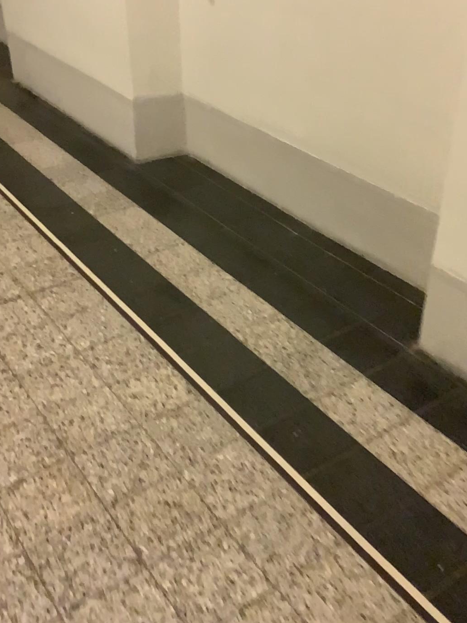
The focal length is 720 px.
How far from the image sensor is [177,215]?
120 inches

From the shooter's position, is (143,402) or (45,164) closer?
(143,402)

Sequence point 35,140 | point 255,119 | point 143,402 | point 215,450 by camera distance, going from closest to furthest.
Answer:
1. point 215,450
2. point 143,402
3. point 255,119
4. point 35,140

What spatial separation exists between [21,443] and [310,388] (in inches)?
32.0

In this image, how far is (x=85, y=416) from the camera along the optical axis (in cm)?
203

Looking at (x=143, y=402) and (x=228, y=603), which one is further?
(x=143, y=402)

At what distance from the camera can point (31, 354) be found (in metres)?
2.26

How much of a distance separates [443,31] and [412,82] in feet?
0.64

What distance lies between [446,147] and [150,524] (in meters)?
1.39

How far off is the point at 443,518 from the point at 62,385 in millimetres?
1109

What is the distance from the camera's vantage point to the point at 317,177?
9.27ft

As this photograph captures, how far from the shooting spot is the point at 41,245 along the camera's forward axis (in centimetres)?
284

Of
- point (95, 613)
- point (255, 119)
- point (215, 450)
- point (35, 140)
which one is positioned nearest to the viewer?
point (95, 613)

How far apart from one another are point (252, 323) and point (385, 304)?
1.53 feet

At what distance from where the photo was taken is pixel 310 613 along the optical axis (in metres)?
1.52

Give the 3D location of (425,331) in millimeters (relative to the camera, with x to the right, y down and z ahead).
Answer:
(586, 59, 2212)

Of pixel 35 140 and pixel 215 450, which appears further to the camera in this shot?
pixel 35 140

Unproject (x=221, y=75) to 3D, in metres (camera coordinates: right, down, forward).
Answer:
(-0.05, -1.04, 3.16)

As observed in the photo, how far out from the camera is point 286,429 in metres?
1.97

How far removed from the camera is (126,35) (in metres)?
3.16

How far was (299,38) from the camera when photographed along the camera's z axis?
2623 millimetres

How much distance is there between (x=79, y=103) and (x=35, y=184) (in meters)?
0.85

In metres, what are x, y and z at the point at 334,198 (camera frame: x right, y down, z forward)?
(0.39, -0.44, 2.77)
